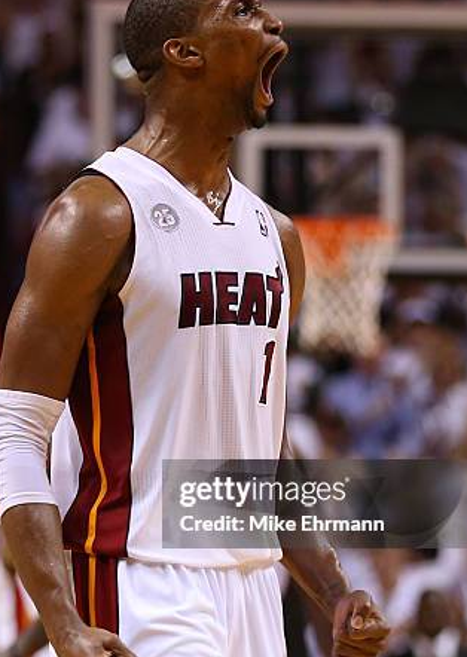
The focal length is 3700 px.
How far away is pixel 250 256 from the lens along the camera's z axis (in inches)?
289

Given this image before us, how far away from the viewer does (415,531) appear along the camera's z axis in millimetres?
8664

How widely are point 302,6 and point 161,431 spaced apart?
11.5 m

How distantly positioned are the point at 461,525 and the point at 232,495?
5.72 feet

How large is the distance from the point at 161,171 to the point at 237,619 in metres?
0.92

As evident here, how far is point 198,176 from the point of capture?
24.5ft

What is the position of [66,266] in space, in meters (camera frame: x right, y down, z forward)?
(-0.31, -0.11, 6.87)

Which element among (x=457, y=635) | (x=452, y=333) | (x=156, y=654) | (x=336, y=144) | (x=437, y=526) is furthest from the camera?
(x=452, y=333)

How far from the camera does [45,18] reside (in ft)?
94.0

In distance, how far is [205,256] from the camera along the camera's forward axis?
23.6 ft

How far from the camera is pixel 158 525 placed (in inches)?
276

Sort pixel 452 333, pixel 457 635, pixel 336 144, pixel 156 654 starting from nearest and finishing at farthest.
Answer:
pixel 156 654
pixel 457 635
pixel 336 144
pixel 452 333

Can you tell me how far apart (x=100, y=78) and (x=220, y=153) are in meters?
10.2

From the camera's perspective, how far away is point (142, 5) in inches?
294

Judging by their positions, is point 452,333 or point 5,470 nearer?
point 5,470

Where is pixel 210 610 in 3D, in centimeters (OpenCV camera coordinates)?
(-4, 53, 694)

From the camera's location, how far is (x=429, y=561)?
19077 mm

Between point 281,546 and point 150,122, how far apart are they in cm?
92

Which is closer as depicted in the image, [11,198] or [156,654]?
[156,654]

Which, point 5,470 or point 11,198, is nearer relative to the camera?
point 5,470

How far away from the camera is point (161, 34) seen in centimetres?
740

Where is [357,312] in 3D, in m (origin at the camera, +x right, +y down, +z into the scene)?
(0.66, -0.08, 19.76)

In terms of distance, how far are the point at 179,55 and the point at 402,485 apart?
1.72 meters
